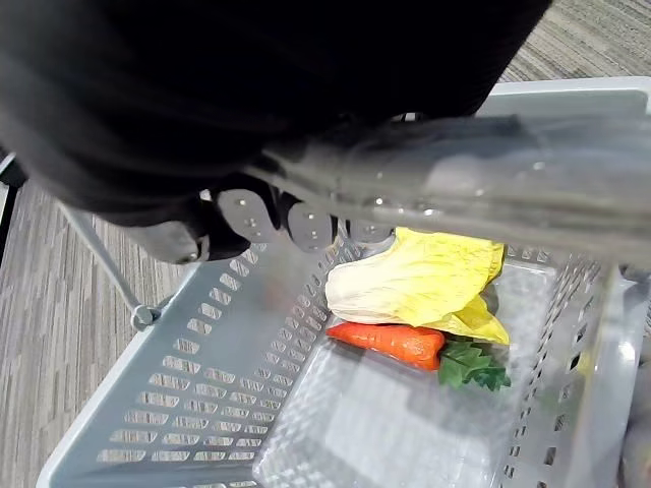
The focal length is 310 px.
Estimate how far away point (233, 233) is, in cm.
9.6
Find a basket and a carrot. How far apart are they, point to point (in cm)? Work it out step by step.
Basket: at (231, 393), depth ≈ 26.7 cm
Carrot: at (414, 346), depth ≈ 28.4 cm
Difference across the image ≈ 16.8 cm
Depth difference = 28.4 - 26.7 = 1.7 cm
Total distance = sqrt(difference across the image^2 + depth difference^2) = sqrt(16.8^2 + 1.7^2) = 16.9 cm
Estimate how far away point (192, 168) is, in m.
0.060
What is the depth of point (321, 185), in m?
0.062
